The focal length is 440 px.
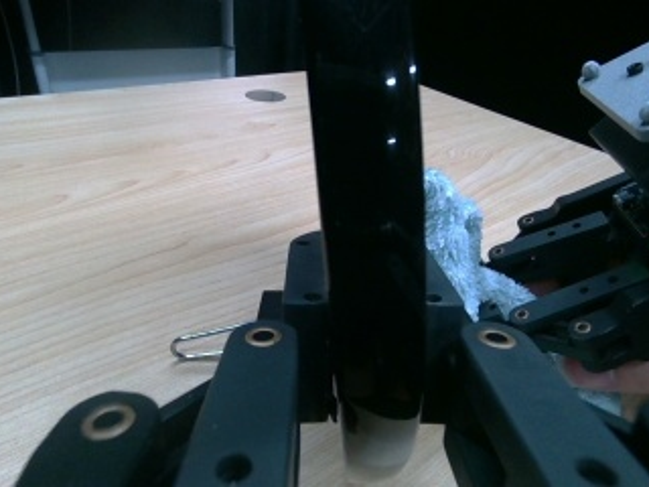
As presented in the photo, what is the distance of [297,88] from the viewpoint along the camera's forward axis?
57.7 centimetres

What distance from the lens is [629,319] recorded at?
14.5 cm

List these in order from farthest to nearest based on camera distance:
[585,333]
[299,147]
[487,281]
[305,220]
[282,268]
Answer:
[299,147]
[305,220]
[282,268]
[487,281]
[585,333]

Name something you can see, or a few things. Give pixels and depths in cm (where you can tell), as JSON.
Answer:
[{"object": "black tray", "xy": [366, 203], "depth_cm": 6.3}, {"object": "small wire clip", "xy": [203, 341]}]

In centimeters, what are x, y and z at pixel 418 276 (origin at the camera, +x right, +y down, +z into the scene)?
(1.4, 0.5, 6.8)

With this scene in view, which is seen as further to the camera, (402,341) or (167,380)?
(167,380)

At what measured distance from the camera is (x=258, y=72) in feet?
6.702

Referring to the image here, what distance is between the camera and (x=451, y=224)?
171 mm

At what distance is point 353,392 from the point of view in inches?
2.97

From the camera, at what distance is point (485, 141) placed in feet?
1.592

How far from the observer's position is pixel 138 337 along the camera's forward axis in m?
0.205

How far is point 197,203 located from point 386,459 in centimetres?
25.9

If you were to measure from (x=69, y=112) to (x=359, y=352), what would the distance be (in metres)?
0.457

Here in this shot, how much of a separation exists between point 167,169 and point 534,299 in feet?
0.919

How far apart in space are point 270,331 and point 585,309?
0.131 metres

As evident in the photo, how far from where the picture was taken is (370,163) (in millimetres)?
61

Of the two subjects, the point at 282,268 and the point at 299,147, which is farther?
the point at 299,147

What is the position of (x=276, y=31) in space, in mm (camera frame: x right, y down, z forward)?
(-223, -985, 2035)
